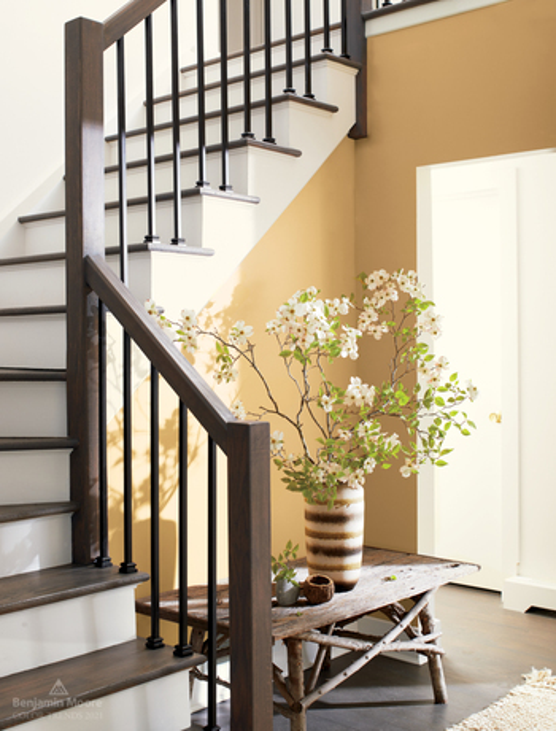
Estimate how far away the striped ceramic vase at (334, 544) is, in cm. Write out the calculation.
Endpoints: (339, 486), (339, 589)
True size ≈ 34.4 cm
Apparent size = 589 - 486 = 103 px
Focal length ≈ 770 px
Distance = focal length × true size / apparent size = 770 × 34.4 / 103 = 257.2 cm
